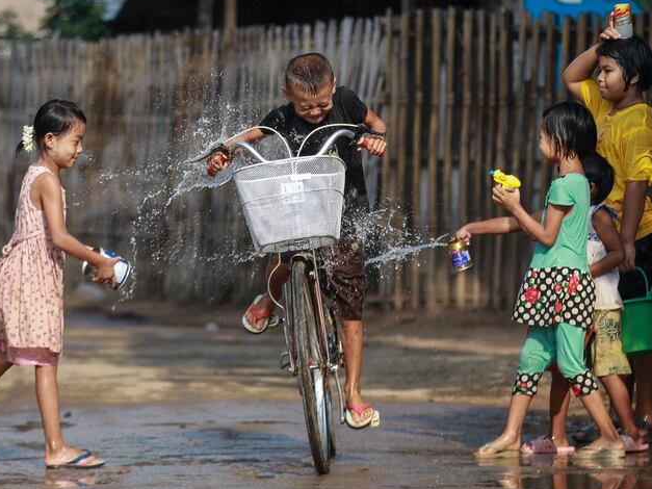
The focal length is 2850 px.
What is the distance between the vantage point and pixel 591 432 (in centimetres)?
1424

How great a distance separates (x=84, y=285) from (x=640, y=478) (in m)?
19.7

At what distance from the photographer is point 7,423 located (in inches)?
613

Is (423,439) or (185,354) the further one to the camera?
(185,354)

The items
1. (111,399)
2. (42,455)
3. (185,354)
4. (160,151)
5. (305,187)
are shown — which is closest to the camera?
(305,187)

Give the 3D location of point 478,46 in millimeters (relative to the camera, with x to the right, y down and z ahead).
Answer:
(1347, -1746, 25082)

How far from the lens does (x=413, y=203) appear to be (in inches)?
982

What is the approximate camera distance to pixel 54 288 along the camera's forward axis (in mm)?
13227

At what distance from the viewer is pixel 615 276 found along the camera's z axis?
13.3 meters

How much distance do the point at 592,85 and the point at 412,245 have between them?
1066cm

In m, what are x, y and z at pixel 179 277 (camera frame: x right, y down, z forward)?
(-1.47, 0.33, 28.62)

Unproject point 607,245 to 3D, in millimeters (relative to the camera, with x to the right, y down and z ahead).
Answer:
(1294, 2, 13067)

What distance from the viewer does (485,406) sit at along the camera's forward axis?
16636mm

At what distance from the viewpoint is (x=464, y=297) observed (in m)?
25.4

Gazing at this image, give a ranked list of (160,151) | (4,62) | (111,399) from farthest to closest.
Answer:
(4,62), (160,151), (111,399)

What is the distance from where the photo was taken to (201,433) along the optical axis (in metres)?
14.8

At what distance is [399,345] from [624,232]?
946 cm

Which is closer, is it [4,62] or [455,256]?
[455,256]

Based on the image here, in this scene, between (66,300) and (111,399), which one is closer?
(111,399)

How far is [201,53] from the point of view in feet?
92.3

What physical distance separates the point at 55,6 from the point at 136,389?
25846 millimetres

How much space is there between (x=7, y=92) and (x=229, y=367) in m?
14.2

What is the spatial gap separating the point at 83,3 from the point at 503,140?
726 inches
